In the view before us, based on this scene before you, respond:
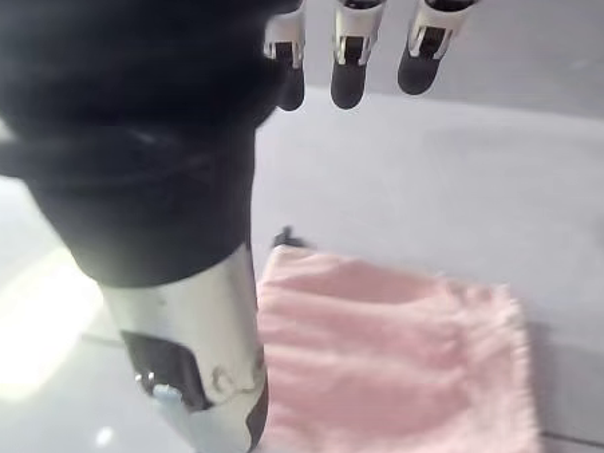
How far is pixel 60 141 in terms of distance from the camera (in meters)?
0.045

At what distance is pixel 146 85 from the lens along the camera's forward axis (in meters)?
0.044

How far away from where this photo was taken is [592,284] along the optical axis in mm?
719

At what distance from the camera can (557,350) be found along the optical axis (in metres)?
0.634

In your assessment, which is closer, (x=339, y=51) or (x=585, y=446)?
(x=339, y=51)

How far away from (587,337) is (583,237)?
0.230 m

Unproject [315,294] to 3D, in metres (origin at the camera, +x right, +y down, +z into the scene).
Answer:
(0.020, 0.106, 0.646)

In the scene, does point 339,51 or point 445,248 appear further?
point 445,248

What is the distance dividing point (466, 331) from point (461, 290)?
0.311 ft

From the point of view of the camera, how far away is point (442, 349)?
0.572 metres

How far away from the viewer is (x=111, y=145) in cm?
4.6

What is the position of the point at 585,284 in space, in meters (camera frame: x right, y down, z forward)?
(0.487, 0.099, 0.719)

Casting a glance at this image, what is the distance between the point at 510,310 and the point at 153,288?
653 mm

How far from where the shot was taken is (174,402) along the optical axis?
74 mm

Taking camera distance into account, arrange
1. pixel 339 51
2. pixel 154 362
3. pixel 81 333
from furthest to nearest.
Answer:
pixel 81 333, pixel 339 51, pixel 154 362

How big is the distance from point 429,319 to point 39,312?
627 mm

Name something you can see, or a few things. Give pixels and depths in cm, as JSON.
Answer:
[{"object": "pink towel", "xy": [391, 365], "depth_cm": 55.8}]

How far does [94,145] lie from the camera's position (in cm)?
4.5
